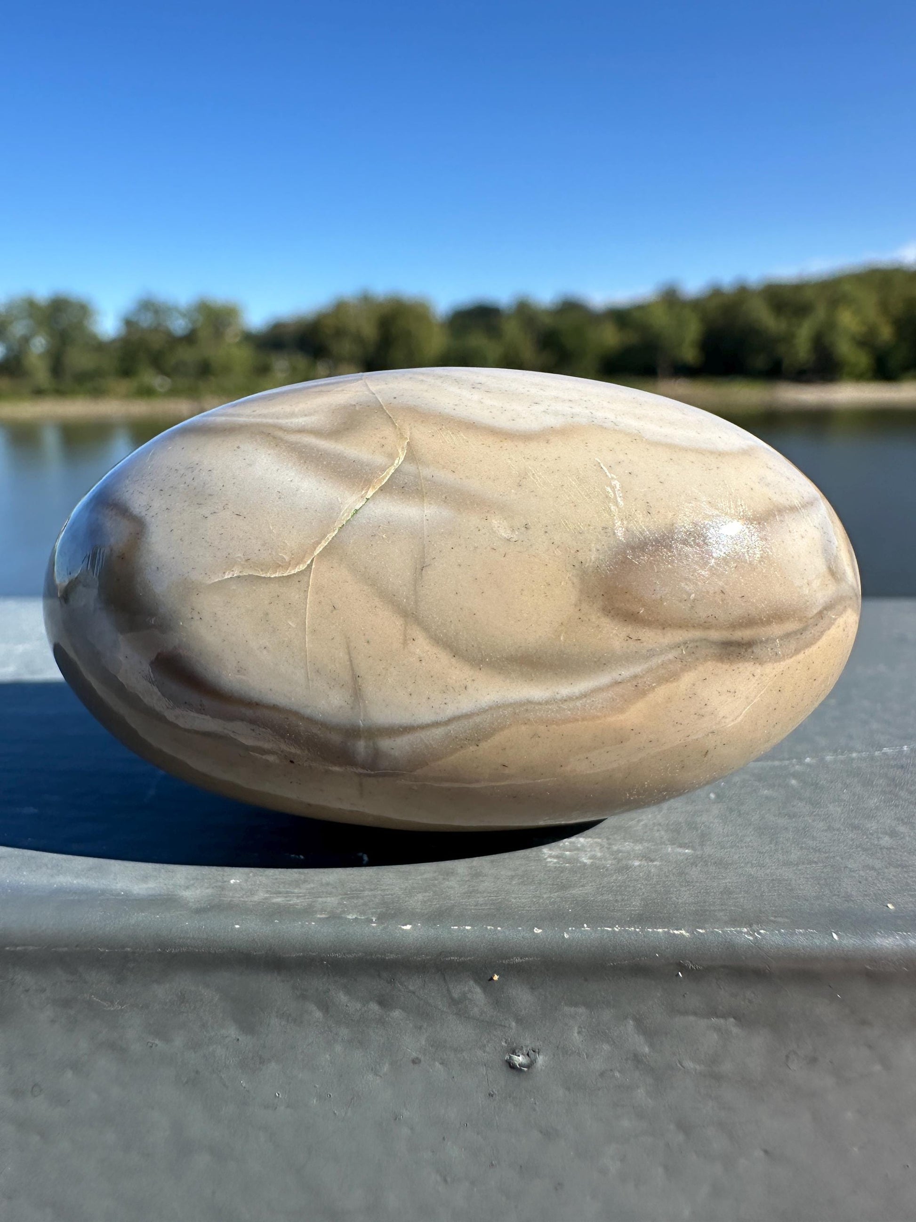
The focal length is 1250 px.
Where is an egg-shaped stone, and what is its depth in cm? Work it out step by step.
Position in the image: (454, 602)
Edges: (45, 602), (857, 595)
Span in the image = √((857 − 45)² + (602 − 595)²) = 812 px
Real span ≈ 6.8 cm
Depth = focal length × real span ÷ span in the image = 1250 × 6.8 ÷ 812 = 10.5 cm
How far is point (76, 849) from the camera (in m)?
0.114
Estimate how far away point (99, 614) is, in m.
0.108
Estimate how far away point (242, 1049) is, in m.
0.098
